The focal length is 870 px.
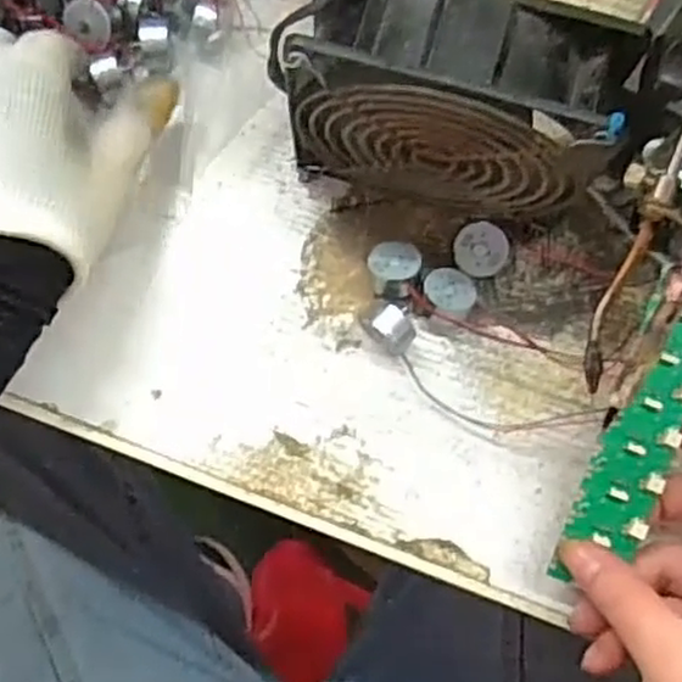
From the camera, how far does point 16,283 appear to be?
1.056 ft

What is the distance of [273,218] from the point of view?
40.2 centimetres

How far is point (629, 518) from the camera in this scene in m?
0.356

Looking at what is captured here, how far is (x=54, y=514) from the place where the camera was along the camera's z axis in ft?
1.729

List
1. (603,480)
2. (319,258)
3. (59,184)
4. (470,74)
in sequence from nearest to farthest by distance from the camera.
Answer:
(470,74) < (59,184) < (603,480) < (319,258)

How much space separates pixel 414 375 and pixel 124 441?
13.2 cm

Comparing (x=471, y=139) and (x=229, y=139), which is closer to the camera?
(x=471, y=139)

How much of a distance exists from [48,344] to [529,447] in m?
0.220

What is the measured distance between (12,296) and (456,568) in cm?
21.3

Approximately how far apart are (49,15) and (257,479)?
232mm

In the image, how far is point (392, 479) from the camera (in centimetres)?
38.2

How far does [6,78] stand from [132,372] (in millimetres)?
137

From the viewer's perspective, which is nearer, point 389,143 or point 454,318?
point 389,143

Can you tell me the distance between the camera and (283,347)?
15.39 inches

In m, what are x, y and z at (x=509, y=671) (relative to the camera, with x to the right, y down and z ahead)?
(0.094, 0.184, 0.492)

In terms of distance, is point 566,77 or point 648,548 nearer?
point 566,77

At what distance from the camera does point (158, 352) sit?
39.0 cm

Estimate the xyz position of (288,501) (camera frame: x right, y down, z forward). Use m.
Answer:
(-0.023, 0.069, 0.378)

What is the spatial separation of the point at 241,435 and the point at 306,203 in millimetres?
111

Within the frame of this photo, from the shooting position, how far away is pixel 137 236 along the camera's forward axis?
1.307 ft

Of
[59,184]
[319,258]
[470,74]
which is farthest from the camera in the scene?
[319,258]

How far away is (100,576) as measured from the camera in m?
0.528

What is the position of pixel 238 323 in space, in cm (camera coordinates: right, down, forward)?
(-4.7, -0.8, 39.3)
